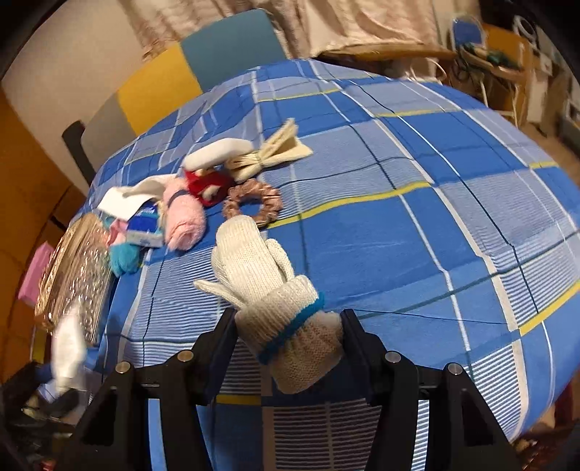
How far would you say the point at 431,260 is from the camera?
0.139m

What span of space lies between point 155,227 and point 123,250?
0.186 feet

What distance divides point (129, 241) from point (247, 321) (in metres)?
0.233

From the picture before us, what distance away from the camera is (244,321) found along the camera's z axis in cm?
10.2

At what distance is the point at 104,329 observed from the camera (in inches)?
7.65

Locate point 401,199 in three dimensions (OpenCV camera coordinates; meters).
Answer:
(0.101, -0.048, 0.177)

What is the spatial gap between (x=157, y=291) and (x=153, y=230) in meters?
0.081

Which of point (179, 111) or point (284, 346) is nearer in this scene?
point (284, 346)

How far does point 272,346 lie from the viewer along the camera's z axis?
9.7 centimetres

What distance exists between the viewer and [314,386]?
121 millimetres

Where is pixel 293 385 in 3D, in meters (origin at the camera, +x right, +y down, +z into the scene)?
(0.002, 0.063, 0.093)

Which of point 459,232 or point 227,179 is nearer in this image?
point 459,232

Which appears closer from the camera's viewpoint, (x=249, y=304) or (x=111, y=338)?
(x=249, y=304)

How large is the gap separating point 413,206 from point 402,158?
0.072 meters

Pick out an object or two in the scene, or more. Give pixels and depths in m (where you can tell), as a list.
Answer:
- packet [67, 347]
- basket [73, 268]
- pink box [34, 272]
- cream knit glove [261, 275]: 0.116 m

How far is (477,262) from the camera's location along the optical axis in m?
0.122

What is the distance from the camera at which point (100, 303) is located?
0.669 feet

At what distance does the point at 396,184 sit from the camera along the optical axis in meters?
0.188
